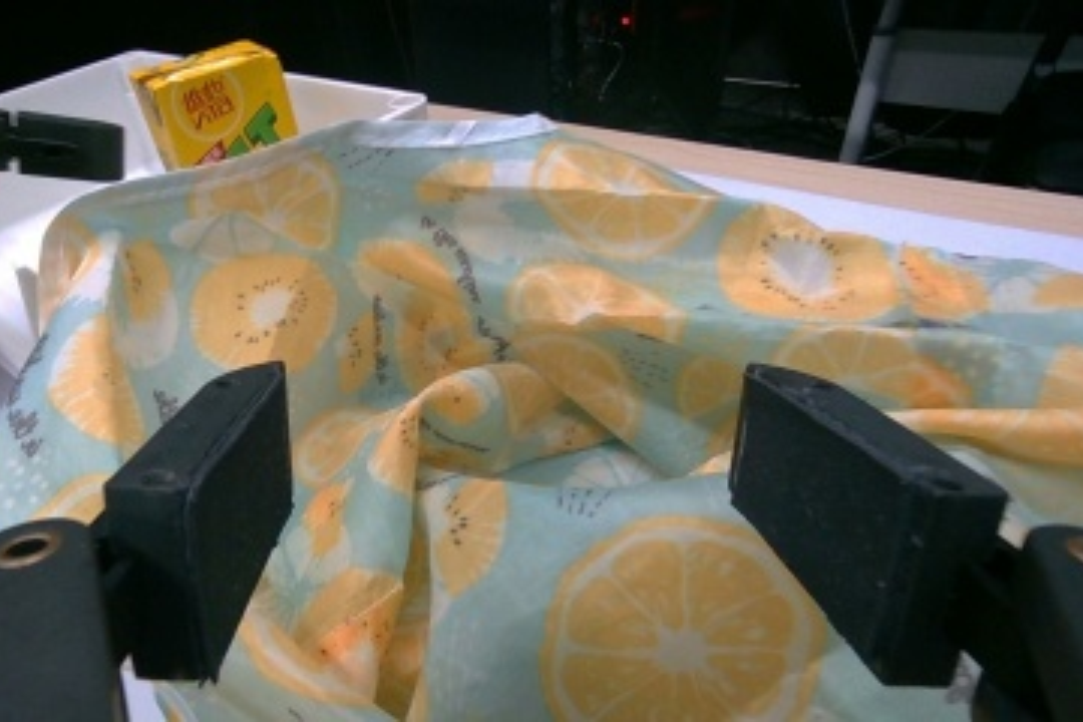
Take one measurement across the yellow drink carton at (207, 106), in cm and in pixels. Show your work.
Actual size ≈ 7.0 cm
Endpoints: (151, 123), (284, 84)
Apparent size = √((284 - 151)² + (123 - 84)²) = 139 px
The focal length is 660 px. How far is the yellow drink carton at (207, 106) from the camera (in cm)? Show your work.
Depth = focal length × actual size / apparent size = 660 × 7.0 / 139 = 33.2 cm
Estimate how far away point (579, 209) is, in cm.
19.3
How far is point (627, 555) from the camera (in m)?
0.13
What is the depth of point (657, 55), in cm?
184.9
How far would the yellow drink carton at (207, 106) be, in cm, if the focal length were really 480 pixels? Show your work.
Depth = focal length × actual size / apparent size = 480 × 7.0 / 139 = 24.2 cm
